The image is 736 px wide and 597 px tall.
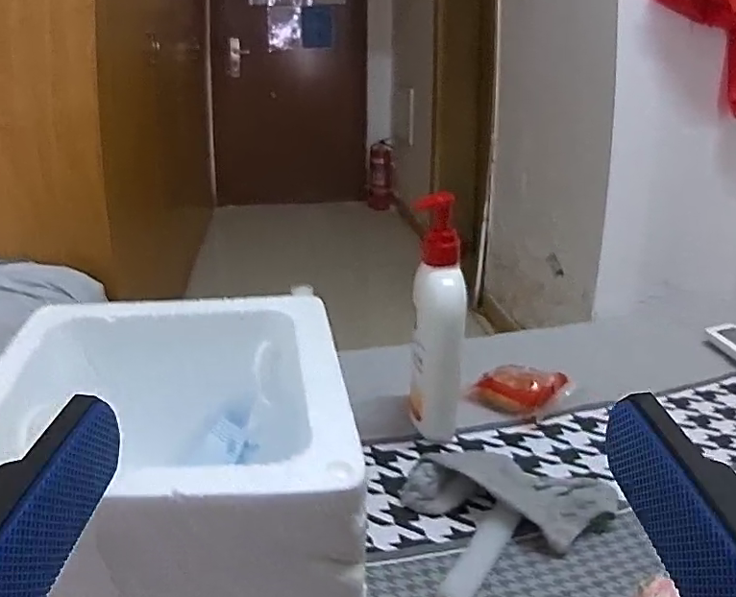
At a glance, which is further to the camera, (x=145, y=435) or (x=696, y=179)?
(x=696, y=179)

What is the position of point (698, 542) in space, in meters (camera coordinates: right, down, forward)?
(0.051, 0.040, 0.076)

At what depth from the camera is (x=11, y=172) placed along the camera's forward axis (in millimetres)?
1270

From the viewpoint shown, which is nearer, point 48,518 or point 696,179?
point 48,518

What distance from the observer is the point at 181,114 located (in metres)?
2.530

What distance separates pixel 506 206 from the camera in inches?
82.90

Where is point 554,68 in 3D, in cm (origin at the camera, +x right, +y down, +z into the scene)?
(57.3, -68.5, 163.3)

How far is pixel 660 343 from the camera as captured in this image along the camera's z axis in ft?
2.029

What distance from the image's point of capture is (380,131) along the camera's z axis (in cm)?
389.7

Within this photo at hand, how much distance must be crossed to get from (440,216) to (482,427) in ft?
0.631

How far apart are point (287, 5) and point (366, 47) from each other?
23.53 inches

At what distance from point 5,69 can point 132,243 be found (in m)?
0.629

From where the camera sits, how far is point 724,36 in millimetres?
1310

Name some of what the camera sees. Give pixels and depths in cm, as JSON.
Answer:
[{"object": "tabletop", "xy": [550, 595], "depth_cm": 32.8}, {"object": "white foam box", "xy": [204, 518], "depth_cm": 20.0}, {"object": "light blue face mask", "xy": [233, 427], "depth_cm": 35.3}]

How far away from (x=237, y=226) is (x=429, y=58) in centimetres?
152.0

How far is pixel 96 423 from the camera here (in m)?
0.102

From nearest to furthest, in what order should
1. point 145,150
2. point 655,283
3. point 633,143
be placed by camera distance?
1. point 633,143
2. point 655,283
3. point 145,150

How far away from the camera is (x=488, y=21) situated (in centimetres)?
220.2
